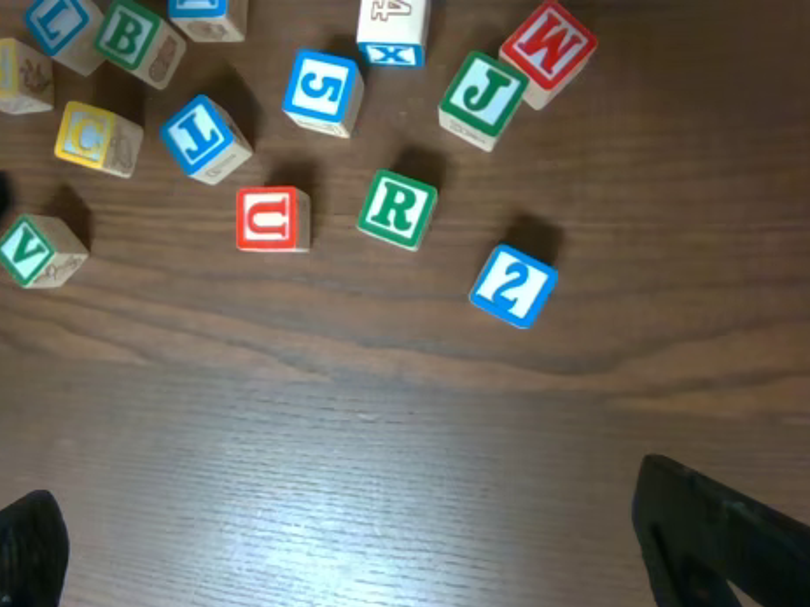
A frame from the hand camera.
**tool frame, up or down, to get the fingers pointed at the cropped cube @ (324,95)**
up

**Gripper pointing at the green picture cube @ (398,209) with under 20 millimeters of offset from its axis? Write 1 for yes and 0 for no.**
0

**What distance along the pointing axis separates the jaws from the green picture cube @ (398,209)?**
roughly 187 millimeters

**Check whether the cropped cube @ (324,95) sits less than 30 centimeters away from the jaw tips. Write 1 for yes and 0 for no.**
1

